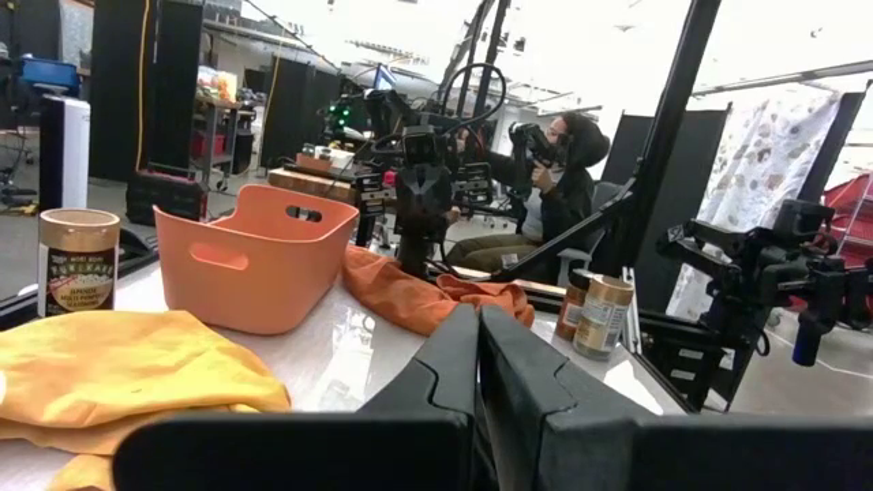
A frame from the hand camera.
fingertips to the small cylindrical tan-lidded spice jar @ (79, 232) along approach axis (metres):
0.277
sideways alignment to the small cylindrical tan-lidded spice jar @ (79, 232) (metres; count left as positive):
0.335
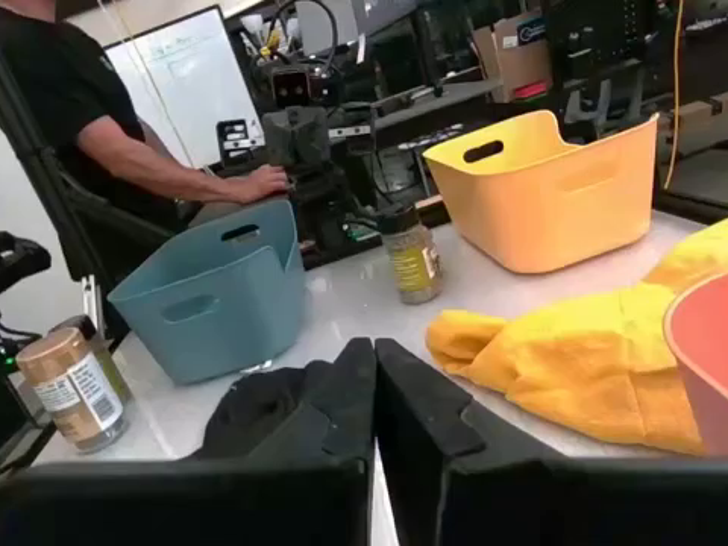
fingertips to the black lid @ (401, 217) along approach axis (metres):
0.410
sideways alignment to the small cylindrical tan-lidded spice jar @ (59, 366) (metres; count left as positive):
0.264
